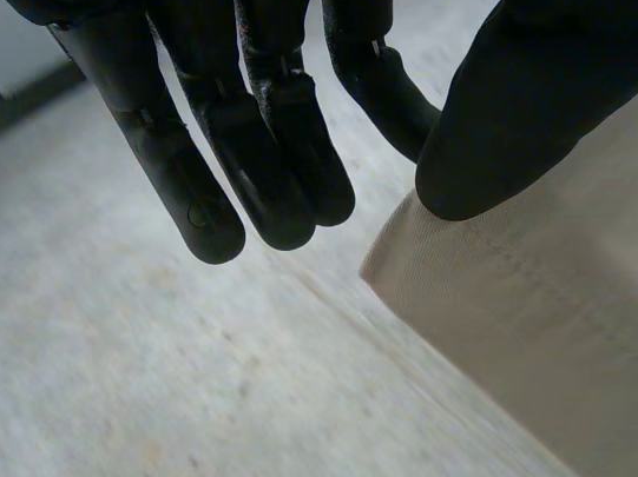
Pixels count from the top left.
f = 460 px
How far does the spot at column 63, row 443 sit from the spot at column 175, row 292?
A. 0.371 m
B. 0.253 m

B.

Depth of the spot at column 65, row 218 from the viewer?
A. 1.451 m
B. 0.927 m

B.

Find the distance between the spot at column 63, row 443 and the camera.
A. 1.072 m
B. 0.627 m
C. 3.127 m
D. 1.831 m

B.

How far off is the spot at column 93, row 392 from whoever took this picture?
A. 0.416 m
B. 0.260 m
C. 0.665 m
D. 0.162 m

C.

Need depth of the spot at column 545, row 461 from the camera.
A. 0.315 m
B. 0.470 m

B.

